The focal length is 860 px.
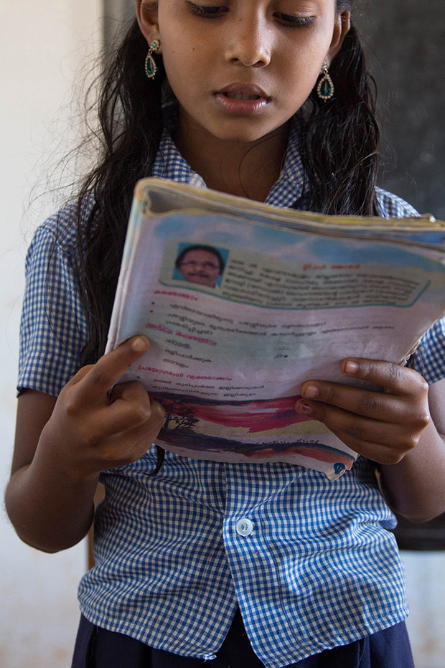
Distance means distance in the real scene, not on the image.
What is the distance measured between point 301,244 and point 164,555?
1.16 feet

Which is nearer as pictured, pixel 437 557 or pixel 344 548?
pixel 344 548

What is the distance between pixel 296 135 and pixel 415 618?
203cm

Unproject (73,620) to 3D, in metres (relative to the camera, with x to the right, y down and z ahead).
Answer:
(-0.43, 0.82, 2.55)

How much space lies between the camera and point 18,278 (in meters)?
2.47

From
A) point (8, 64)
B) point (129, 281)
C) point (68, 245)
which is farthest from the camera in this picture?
point (8, 64)

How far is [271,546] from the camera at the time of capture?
0.76m

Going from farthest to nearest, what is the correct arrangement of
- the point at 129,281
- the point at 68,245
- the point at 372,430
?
the point at 68,245, the point at 372,430, the point at 129,281

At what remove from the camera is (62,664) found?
2.55 meters

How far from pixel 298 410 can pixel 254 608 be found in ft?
0.60

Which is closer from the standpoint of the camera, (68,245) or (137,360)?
(137,360)

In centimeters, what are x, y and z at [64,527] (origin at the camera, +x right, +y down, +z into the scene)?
(-15, 18, 82)

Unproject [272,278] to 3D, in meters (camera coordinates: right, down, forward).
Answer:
(0.03, -0.04, 0.57)

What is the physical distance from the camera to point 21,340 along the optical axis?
2.72 ft

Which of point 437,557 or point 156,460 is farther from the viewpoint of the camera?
point 437,557

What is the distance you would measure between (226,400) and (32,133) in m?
1.92

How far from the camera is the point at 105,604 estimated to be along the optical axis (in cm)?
79

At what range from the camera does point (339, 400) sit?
673 mm

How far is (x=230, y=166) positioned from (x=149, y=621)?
45cm

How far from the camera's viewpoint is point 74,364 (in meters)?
0.82

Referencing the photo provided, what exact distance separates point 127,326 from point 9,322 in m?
1.97

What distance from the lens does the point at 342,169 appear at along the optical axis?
0.90 metres

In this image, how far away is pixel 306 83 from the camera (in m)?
0.81
